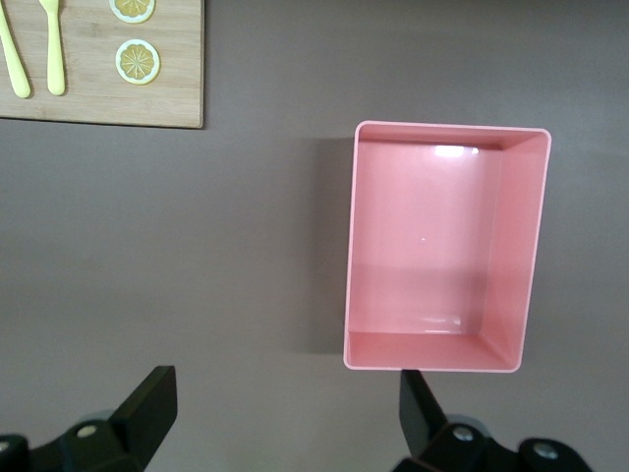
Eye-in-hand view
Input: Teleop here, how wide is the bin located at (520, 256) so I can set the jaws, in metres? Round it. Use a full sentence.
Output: The span of the bin located at (520, 256) from edge to edge is 0.25 metres.
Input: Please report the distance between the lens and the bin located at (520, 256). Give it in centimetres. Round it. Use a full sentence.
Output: From the viewpoint of this photo, the bin located at (520, 256) is 51 centimetres away.
